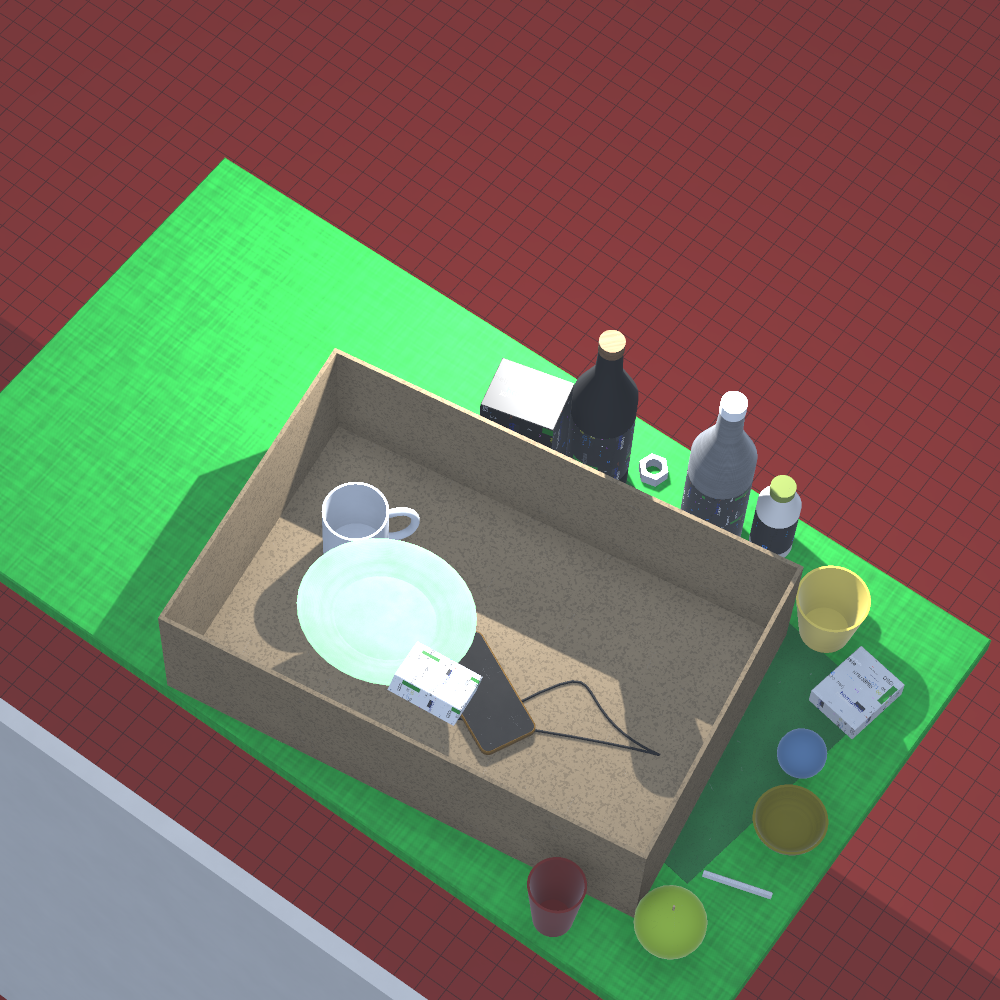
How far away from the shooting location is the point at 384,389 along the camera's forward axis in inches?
139.15

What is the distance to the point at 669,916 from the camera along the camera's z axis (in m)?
3.298

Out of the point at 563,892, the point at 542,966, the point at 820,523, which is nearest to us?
the point at 563,892

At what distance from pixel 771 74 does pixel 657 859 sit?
187.9 cm

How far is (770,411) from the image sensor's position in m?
4.541

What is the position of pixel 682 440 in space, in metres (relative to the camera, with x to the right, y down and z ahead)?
(0.271, -0.088, 4.512)

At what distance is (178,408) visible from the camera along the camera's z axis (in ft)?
12.055

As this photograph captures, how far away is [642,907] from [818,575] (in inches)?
18.11

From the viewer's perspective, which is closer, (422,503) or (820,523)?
(422,503)

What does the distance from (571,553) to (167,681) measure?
49.9 centimetres

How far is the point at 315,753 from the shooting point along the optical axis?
11.286 feet

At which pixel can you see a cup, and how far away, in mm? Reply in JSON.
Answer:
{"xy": [831, 607], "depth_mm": 3564}

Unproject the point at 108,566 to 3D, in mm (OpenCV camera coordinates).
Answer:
(-459, 78, 3566)

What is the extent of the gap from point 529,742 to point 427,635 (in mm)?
175

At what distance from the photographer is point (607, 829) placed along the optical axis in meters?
3.420

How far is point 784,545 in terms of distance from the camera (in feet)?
11.717

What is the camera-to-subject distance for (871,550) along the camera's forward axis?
174.47 inches

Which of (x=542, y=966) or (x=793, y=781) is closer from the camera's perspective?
(x=793, y=781)
